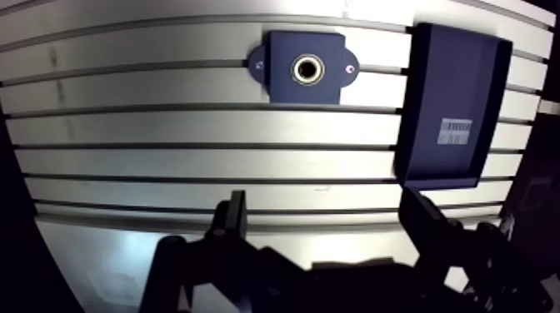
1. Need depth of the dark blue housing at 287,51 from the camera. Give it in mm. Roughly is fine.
roughly 302 mm
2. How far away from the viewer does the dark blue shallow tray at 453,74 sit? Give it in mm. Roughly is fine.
roughly 330 mm
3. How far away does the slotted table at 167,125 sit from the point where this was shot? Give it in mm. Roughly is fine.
roughly 365 mm
